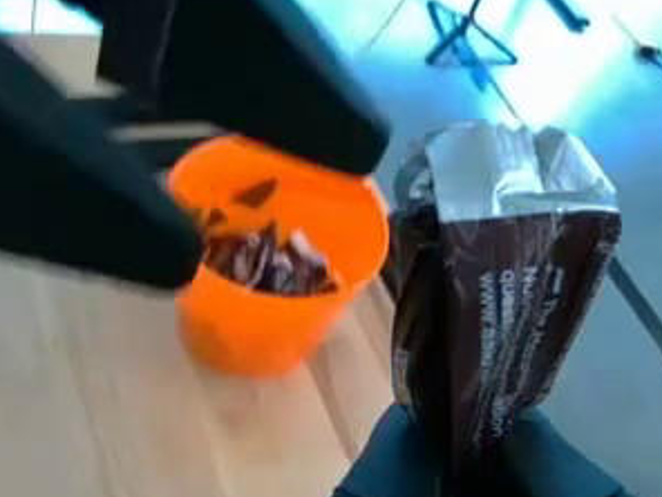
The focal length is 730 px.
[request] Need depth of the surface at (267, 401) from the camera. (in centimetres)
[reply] About 51.8 centimetres
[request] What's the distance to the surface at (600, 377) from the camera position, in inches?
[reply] About 70.6 inches
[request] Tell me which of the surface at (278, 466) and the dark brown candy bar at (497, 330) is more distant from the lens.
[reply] The surface at (278, 466)
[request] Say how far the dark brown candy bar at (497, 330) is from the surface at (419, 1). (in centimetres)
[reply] About 289.8 centimetres
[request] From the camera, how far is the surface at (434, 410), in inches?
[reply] About 3.4 inches
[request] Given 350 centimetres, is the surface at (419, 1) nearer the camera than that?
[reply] Yes
